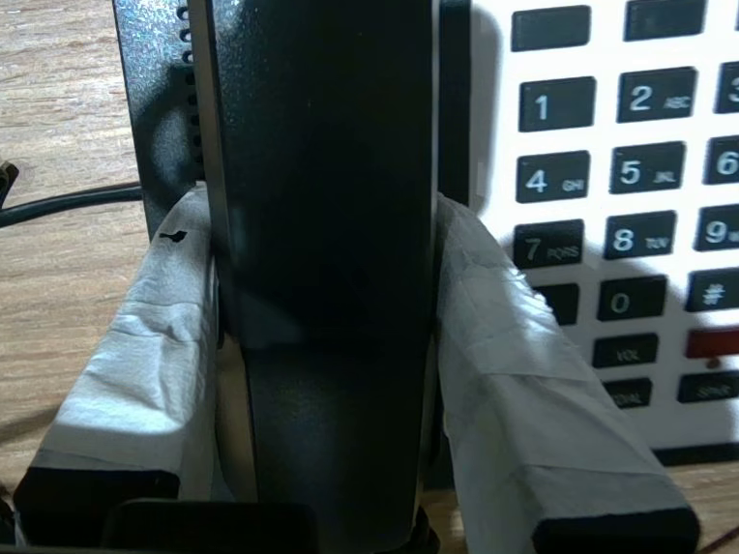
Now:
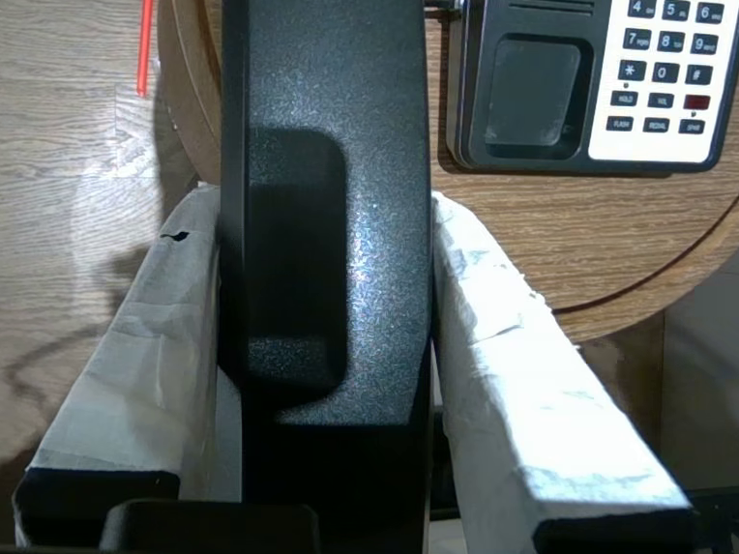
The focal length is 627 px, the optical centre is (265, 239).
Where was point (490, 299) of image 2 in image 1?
on the gripper
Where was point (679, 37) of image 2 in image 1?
[664, 219]
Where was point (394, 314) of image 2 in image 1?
moved
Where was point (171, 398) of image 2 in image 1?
on the gripper
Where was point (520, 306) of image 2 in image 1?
on the gripper
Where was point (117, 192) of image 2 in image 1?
hidden
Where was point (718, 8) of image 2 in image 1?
out of view
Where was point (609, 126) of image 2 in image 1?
hidden
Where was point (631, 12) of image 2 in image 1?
[527, 184]
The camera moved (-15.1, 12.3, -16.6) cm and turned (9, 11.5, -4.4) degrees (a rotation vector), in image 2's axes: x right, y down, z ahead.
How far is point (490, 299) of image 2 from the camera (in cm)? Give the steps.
In image 1: it moves with the camera, so can't triangulate
Depth ≈ 8.3 cm
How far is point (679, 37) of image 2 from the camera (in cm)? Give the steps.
In image 1: (664, 219)
Lens distortion: small
With the camera's turn undone = (664, 219) rotated by (-9, -11.5, 4.4) degrees = (505, 339)
Parallax in y = 339 - 37 = 302 px
Pixels from centre = 339 - 239 = 100 px
Depth = (focal length · move down - pixels from centre · move ahead) / parallax = (627 · 12.3 - 100 · (-16.6)) / 302 = (7712.1 - (-1660)) / 302 = 9372.1 / 302 = 31.0 cm
